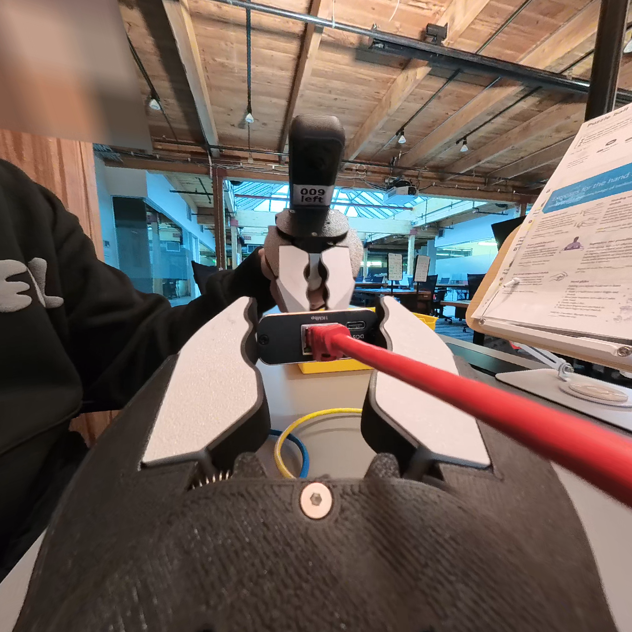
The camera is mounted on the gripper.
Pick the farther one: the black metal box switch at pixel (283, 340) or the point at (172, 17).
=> The point at (172, 17)
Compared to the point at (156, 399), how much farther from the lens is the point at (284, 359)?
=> 35 mm
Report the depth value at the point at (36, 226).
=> 287 mm
